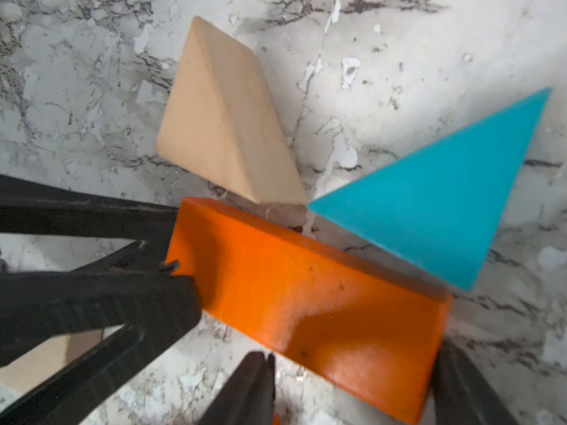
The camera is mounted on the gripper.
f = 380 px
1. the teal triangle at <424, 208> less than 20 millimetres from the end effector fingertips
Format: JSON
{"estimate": false}
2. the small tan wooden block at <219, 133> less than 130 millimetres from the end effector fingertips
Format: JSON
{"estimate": true}
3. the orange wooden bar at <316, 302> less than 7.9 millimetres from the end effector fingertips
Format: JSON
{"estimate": false}
